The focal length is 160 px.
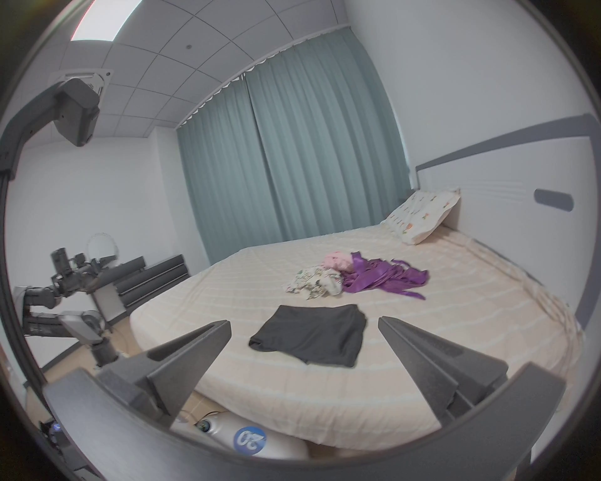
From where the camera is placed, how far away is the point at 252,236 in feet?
7.64

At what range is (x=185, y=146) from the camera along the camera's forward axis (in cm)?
229.7

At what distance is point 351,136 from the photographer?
152.8 cm

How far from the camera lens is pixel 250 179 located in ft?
6.80

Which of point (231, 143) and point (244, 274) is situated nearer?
point (244, 274)

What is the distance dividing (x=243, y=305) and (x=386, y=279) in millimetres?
598

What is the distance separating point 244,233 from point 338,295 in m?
2.06

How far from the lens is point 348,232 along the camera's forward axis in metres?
1.46

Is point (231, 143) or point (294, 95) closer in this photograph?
point (294, 95)

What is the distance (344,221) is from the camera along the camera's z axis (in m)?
1.84

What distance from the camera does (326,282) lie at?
1.853ft

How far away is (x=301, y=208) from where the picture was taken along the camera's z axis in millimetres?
1958

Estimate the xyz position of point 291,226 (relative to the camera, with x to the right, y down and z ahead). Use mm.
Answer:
(-105, -182, 2073)

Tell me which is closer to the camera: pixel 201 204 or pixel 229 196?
pixel 229 196

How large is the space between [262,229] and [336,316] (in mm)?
1937

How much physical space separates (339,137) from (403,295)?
1718mm

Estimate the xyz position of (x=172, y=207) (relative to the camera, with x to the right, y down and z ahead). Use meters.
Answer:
(-2.154, -0.572, 2.268)

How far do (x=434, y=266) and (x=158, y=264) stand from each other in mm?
3110

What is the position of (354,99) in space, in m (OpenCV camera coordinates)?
(0.598, -1.553, 1.374)

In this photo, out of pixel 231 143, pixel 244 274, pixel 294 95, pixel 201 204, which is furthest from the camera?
pixel 201 204

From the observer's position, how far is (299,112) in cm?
161.5

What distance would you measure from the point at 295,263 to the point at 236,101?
2.44m

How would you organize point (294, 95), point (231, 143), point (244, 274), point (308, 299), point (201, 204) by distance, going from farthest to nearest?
1. point (201, 204)
2. point (231, 143)
3. point (294, 95)
4. point (244, 274)
5. point (308, 299)
